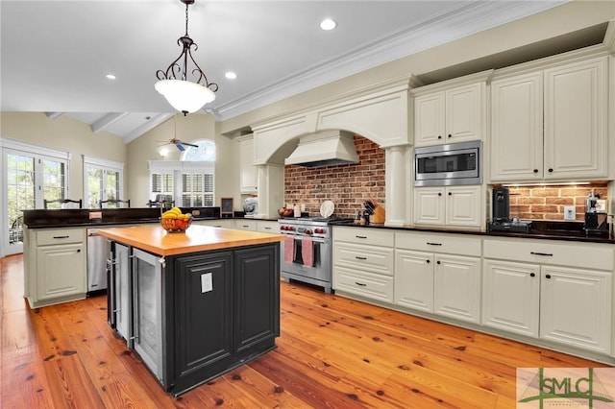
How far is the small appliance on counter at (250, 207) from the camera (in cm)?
575.4
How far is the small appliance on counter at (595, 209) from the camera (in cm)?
239.3
